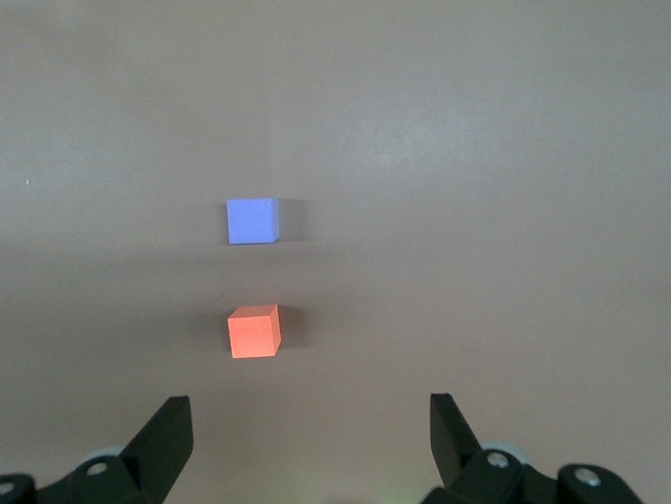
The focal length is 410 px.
* **planar gripper move to the blue block seen at 253,217:** 3.9 inches left and 2.5 inches up.
* **sideways offset of the orange block seen at 253,324 from fingertips:** 4.2 inches left.
* **forward TCP travel left to the blue block seen at 253,217:** 15.4 inches.
